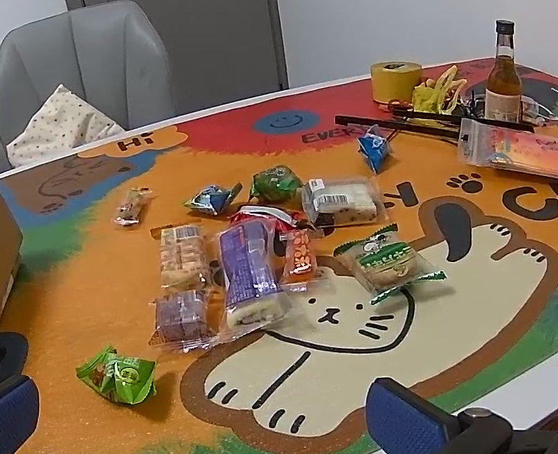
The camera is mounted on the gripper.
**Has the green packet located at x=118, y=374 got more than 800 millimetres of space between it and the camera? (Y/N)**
N

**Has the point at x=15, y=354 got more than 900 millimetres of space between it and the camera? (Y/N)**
N

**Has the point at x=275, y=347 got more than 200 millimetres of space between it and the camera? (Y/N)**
Y

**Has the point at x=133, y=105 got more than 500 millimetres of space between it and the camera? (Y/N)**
Y

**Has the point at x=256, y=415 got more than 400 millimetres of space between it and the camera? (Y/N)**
N

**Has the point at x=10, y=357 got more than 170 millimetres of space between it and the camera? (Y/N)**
Y

